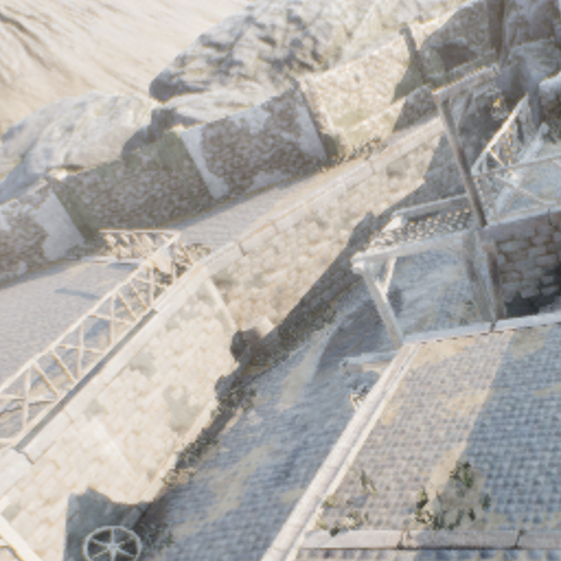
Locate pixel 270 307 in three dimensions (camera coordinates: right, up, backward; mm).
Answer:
(-184, -1029, -24222)

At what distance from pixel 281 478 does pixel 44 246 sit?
22.7 m

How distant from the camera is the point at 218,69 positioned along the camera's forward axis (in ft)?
126

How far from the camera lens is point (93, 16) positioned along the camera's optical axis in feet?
234

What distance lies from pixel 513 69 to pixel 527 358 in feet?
68.8

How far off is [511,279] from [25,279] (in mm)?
24731

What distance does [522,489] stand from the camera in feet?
24.3

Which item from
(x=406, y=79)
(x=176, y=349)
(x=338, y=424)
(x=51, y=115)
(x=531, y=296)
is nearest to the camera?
(x=531, y=296)

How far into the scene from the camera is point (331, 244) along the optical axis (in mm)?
25357

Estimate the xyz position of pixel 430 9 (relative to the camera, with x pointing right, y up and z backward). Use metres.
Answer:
(7.90, 13.51, -37.25)

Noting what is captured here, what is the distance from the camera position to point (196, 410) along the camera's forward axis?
20619 millimetres

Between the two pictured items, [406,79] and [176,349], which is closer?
[176,349]

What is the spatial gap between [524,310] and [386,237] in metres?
4.54

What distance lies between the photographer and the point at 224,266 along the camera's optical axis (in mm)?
23299

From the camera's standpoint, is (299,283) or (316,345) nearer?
(316,345)

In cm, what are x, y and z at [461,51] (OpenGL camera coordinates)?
(818, 999, -3193)

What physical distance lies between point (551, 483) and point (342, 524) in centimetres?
264

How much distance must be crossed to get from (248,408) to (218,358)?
8.10 ft

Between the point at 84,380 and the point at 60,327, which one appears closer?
the point at 84,380

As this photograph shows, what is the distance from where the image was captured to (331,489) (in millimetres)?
9038

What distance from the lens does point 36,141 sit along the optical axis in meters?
40.1

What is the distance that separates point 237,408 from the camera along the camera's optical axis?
67.8 ft

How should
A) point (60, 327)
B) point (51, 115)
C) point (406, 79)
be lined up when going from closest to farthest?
point (60, 327) → point (406, 79) → point (51, 115)
